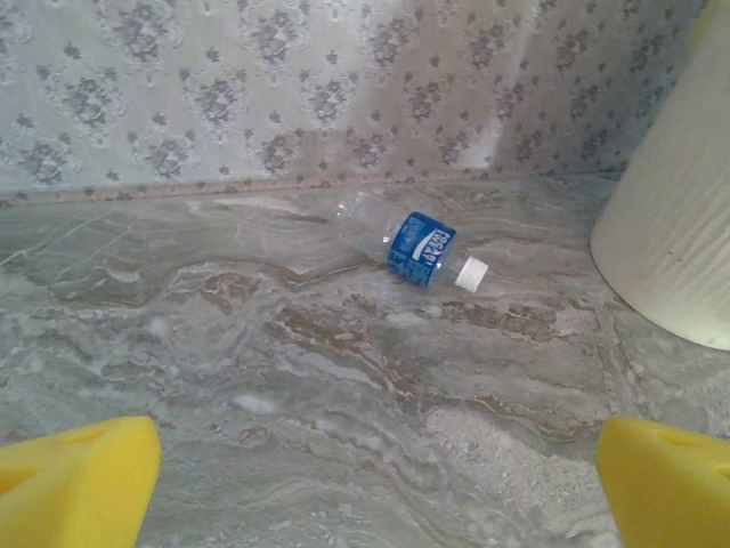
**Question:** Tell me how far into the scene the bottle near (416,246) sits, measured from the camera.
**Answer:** 41.5 centimetres

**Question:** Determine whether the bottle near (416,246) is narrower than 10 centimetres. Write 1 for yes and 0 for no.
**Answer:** 1

